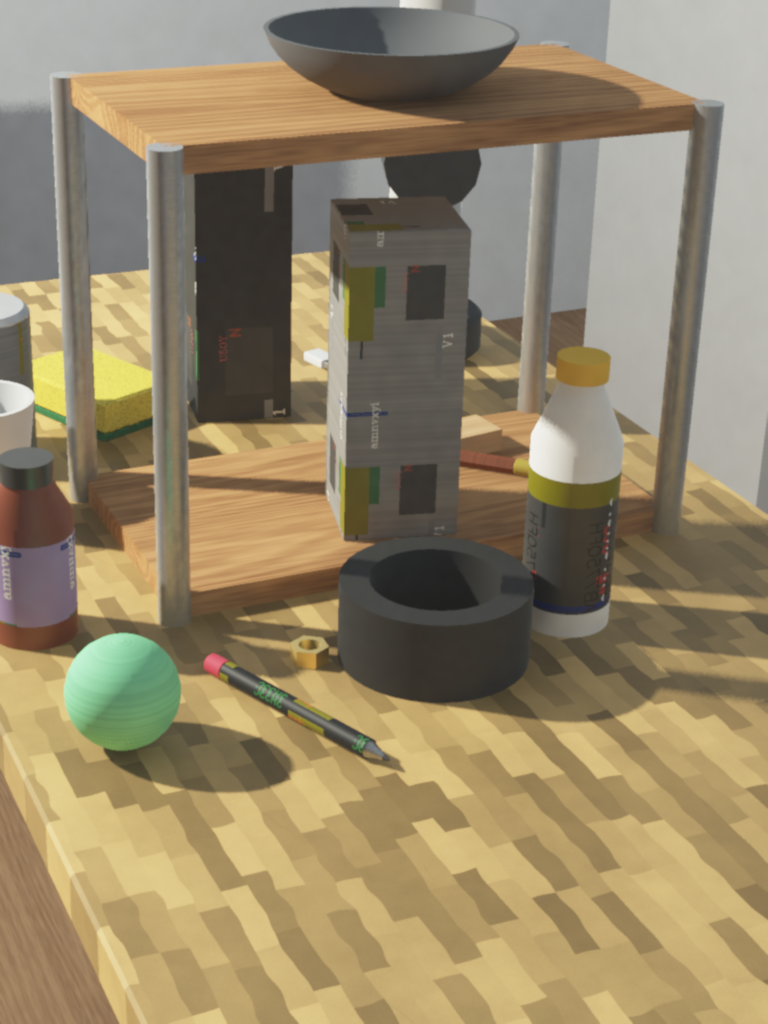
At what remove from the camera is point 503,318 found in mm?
4336

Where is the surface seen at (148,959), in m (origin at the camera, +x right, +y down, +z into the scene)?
(-0.103, 0.196, 0.818)

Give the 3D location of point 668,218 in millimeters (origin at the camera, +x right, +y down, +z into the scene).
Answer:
(479, -494, 3149)

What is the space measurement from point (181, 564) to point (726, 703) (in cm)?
31.7

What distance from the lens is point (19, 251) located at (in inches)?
148.02

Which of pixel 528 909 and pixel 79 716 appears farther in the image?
pixel 79 716

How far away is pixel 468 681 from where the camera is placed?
1020 mm

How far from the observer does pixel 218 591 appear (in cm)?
110.5

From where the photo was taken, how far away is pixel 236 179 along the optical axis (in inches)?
51.29

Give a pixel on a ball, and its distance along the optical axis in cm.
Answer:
(122, 692), 93.5 cm

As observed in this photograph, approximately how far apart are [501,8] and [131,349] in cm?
271.9

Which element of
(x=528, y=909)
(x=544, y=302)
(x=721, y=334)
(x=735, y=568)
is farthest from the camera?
(x=721, y=334)

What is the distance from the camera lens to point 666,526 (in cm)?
122.0

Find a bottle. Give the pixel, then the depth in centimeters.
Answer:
(574, 498), 105.6 centimeters

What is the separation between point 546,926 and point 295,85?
21.16 inches

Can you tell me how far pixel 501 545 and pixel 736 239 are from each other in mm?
1916

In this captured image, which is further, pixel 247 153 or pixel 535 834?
pixel 247 153

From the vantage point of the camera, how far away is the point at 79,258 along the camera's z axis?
3.845 ft

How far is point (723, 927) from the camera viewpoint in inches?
33.47
